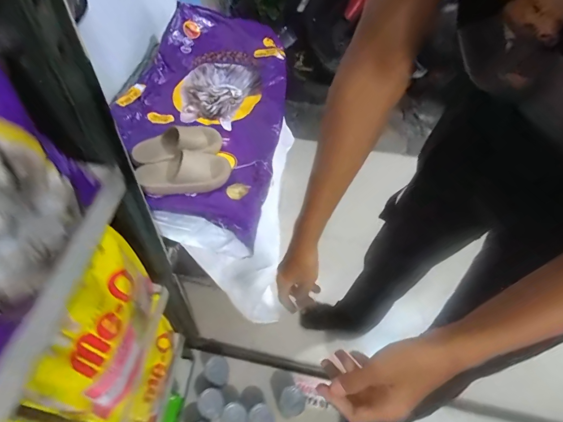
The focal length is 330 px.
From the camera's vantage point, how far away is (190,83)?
112.5cm

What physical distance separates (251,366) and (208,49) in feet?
3.651

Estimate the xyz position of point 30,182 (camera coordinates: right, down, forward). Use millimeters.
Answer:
(-177, -20, 220)

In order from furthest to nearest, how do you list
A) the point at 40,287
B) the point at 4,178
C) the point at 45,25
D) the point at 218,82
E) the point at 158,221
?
the point at 218,82 > the point at 158,221 > the point at 45,25 > the point at 40,287 > the point at 4,178

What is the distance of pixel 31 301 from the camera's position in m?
0.216

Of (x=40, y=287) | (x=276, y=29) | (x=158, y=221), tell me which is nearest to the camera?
(x=40, y=287)

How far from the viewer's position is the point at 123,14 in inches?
56.89

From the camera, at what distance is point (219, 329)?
3.827ft

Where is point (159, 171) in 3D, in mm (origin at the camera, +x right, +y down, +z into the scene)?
(-332, -108, 878)

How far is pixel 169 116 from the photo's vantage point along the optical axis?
1.009 metres

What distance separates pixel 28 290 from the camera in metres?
0.212

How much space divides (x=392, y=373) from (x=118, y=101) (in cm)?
105.6

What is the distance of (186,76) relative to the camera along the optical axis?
113.0 cm

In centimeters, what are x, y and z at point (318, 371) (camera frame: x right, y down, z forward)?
(11.2, 51.4, 108.7)

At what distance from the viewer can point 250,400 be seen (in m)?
1.025

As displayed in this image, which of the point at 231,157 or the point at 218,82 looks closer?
the point at 231,157

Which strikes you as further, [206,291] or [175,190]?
[206,291]

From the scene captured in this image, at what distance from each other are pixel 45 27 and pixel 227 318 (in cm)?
107.3

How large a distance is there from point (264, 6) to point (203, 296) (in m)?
1.856

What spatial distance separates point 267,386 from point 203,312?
0.326m

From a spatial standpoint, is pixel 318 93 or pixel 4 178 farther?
pixel 318 93

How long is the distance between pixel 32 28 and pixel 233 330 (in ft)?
3.544

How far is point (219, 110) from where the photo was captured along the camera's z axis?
106.5 cm
